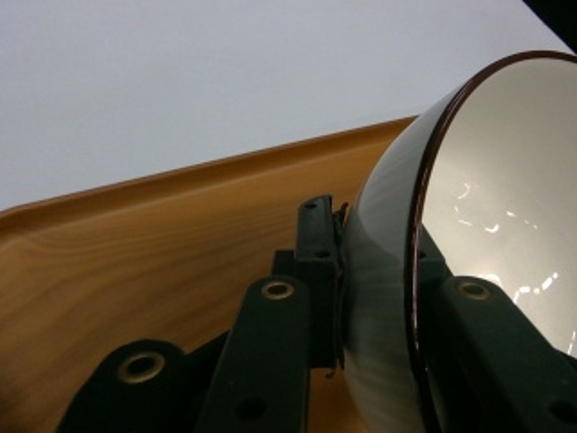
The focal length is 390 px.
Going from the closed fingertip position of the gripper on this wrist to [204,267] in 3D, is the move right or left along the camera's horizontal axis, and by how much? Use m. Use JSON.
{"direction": "left", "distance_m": 0.057}

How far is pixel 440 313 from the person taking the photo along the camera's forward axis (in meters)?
0.068

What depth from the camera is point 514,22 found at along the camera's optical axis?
44.4cm

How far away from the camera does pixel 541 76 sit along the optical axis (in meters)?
0.116

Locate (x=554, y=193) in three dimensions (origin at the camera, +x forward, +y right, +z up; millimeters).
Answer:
(160, 114, 10)

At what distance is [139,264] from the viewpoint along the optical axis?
0.183 meters

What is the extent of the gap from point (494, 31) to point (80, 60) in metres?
0.411

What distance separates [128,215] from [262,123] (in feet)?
0.333

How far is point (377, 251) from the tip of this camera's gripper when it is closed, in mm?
30

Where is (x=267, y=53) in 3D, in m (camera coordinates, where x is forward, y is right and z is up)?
(0.287, -0.015, 0.119)

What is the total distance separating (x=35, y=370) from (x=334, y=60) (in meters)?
0.271

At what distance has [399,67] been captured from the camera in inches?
12.88

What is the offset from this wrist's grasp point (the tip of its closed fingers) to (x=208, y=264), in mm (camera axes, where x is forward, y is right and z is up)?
(79, -56, -15)

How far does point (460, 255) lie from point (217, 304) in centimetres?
11.2

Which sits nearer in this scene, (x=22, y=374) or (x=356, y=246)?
(x=356, y=246)

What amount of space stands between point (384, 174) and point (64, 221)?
0.498ft

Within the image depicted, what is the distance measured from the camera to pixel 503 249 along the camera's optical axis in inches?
6.67

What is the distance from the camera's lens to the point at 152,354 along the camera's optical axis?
0.207 ft

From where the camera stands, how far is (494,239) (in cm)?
16.9

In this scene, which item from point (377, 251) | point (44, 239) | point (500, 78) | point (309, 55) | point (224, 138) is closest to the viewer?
point (377, 251)

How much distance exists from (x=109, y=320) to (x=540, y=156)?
0.191 meters

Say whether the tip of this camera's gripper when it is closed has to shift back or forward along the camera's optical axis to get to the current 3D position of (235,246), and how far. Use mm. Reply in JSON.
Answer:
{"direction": "forward", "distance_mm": 87}

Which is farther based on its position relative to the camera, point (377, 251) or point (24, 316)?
point (24, 316)

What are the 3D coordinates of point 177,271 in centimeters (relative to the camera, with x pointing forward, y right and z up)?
(18.6, -5.1, -2.6)

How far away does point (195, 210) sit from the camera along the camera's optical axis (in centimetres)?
20.4

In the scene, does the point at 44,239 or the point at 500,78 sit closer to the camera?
the point at 500,78

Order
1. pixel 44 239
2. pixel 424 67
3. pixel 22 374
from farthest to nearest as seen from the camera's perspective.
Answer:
1. pixel 424 67
2. pixel 44 239
3. pixel 22 374
